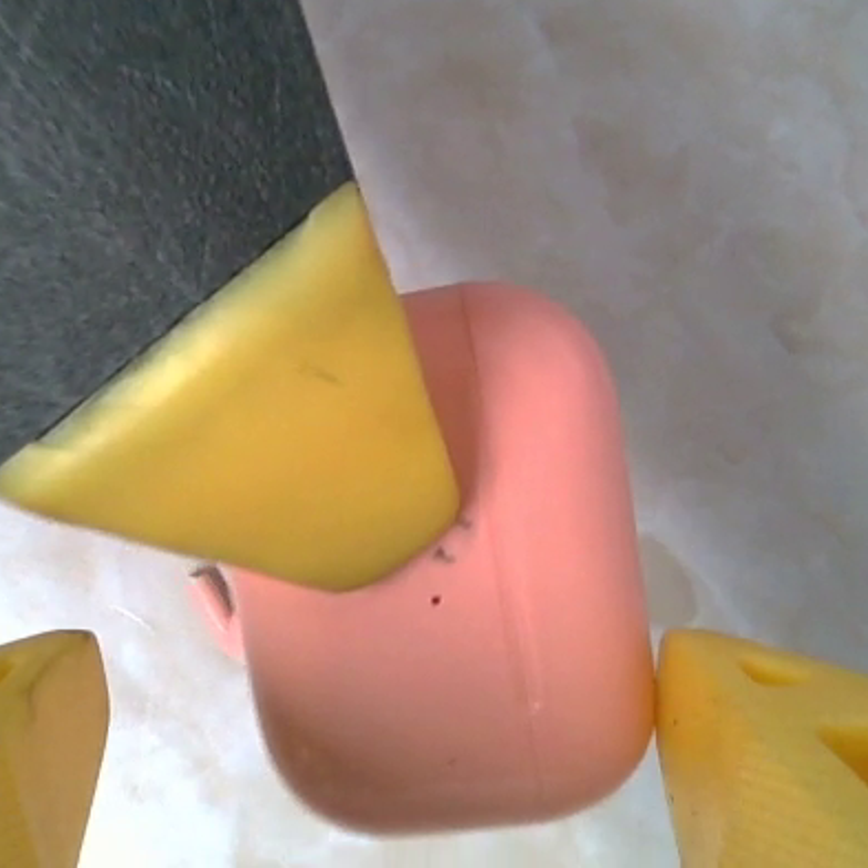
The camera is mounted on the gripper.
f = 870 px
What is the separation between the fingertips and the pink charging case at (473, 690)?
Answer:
12 millimetres
